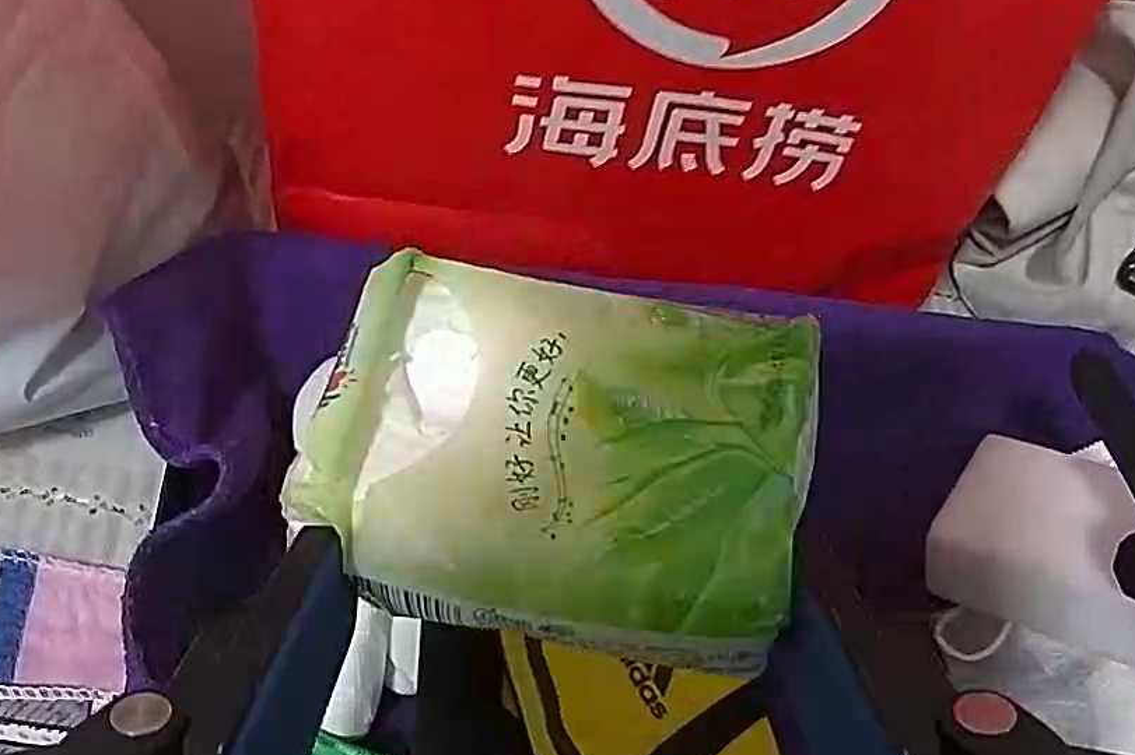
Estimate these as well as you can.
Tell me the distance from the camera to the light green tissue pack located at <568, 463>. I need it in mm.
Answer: About 114mm.
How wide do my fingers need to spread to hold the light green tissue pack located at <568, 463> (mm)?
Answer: I'd say 70mm.
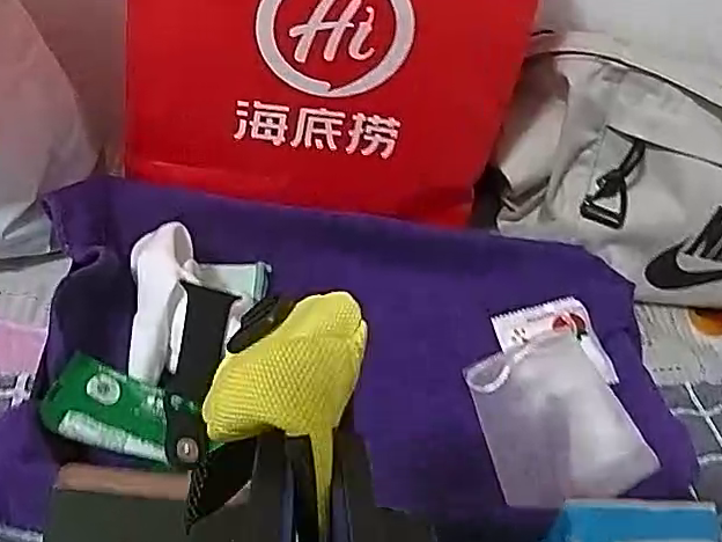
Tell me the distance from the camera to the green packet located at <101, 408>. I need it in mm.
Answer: About 328mm.
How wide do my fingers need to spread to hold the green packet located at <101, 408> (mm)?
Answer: I'd say 59mm.
